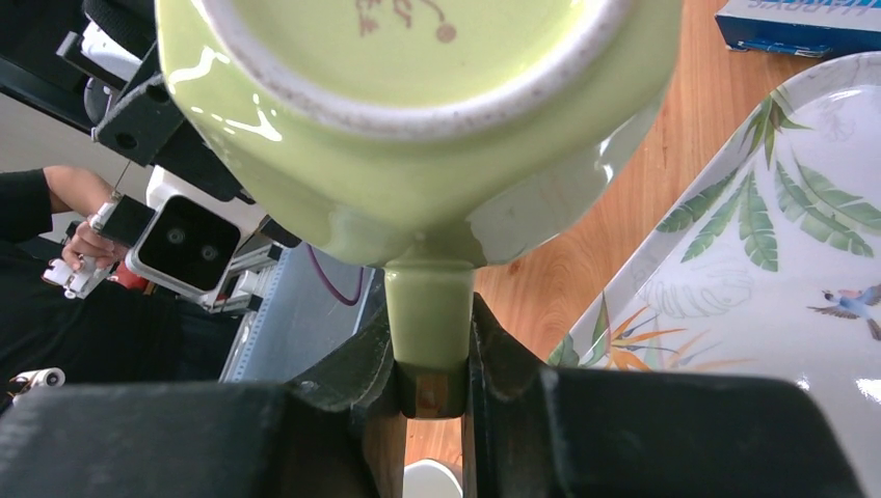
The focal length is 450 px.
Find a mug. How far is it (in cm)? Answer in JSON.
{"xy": [426, 127], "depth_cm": 5.9}
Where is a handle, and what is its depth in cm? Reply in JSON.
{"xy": [429, 289], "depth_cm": 9.0}
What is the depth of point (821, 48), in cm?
27.2
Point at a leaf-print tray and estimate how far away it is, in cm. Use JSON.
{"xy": [742, 295], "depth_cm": 26.0}
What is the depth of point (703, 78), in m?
0.351
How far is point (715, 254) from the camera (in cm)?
28.1
